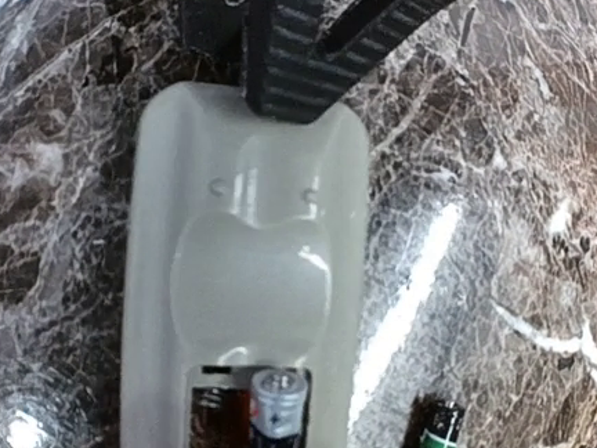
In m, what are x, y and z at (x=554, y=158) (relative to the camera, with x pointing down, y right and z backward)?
(-0.022, 0.084, -0.140)

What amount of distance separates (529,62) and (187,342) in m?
0.137

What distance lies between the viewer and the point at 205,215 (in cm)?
8.4

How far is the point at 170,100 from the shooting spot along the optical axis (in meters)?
0.086

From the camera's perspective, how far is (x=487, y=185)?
0.130 meters

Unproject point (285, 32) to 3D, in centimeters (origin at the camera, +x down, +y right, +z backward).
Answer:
(-3.0, -0.2, -7.1)

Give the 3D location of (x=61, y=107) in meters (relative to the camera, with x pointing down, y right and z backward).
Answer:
(-0.028, -0.055, -0.100)

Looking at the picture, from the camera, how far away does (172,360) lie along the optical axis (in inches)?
3.18

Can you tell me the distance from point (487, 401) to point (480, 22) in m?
0.116

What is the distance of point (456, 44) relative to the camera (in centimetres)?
13.2

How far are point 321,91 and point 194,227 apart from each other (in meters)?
0.034

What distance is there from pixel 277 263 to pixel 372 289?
4.1 cm

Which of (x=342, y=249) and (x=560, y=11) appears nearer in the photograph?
(x=342, y=249)

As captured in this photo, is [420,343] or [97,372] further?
[420,343]

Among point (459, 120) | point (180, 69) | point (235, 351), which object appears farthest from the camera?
point (459, 120)

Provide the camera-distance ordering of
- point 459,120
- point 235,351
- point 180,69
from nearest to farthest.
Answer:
point 235,351 < point 180,69 < point 459,120

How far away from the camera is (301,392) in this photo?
0.264 feet

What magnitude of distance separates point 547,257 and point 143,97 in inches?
4.95

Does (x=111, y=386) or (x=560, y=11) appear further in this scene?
(x=560, y=11)

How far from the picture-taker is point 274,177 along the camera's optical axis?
87mm

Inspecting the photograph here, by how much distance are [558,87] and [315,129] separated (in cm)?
10.7

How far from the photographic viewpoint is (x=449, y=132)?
12.8cm

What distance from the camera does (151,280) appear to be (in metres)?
0.082
